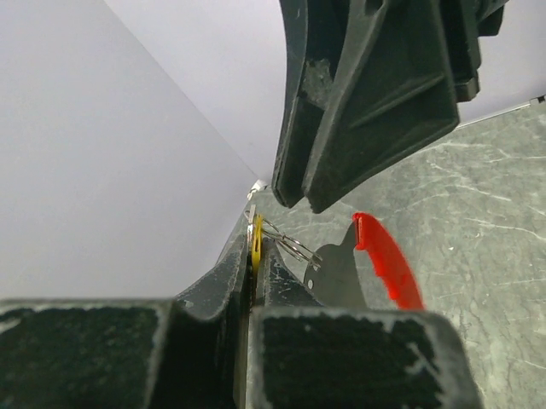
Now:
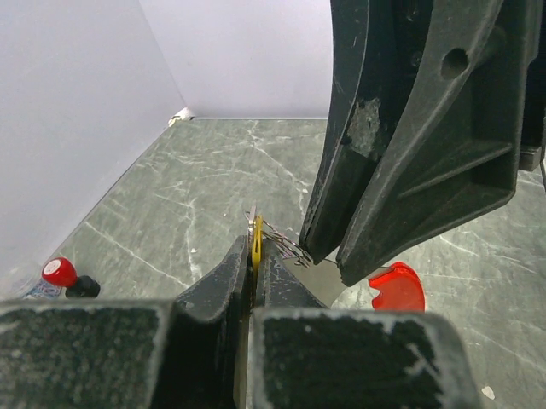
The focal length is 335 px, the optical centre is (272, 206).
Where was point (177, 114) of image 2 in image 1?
[253, 187]
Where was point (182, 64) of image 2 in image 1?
[245, 145]
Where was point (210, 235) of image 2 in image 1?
hidden
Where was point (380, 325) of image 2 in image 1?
on the gripper
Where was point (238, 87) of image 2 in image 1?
hidden
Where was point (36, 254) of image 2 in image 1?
hidden
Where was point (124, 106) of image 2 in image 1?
[209, 196]
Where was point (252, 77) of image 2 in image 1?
hidden
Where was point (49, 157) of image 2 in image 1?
[162, 255]
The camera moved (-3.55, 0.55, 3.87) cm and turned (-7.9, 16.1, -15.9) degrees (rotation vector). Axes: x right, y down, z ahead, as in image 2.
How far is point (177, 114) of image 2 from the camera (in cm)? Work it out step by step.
Same point in image 1: (253, 187)
Lens distortion: small
Corrected for the turn = (253, 187) rotated by (7.9, -16.1, 15.9) degrees = (168, 119)
Parallax in x = 168 - 177 = -9 px, too small to triangulate
Depth by eye: about 83.3 cm
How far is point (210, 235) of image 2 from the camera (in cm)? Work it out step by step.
Same point in image 1: hidden, so can't triangulate
Depth by eye: about 51.2 cm
